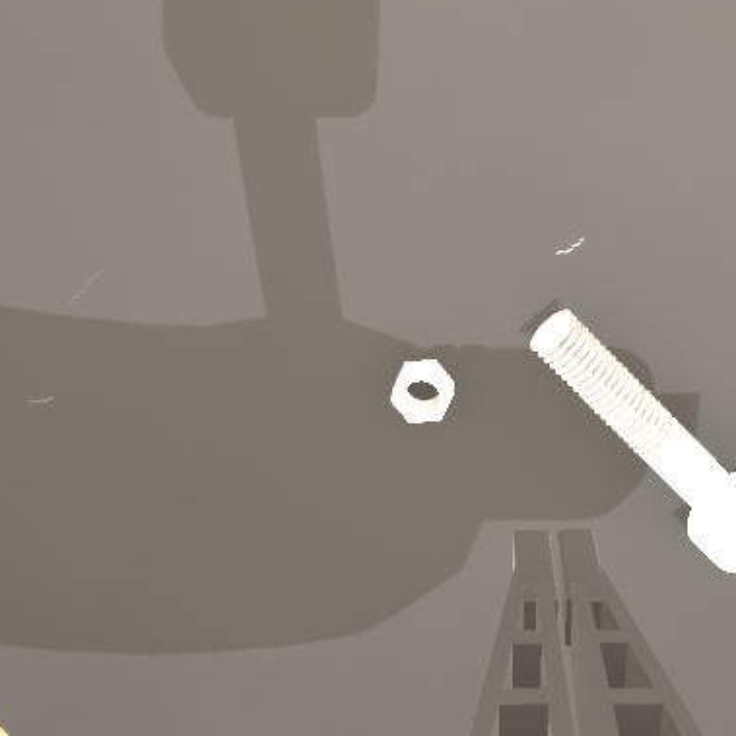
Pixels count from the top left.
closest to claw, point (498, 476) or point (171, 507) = Point (498, 476).
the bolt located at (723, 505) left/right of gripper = Right.
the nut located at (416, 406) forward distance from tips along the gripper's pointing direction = 0.08 m.
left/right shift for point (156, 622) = Left 0.10 m.
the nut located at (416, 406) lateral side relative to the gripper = Left.
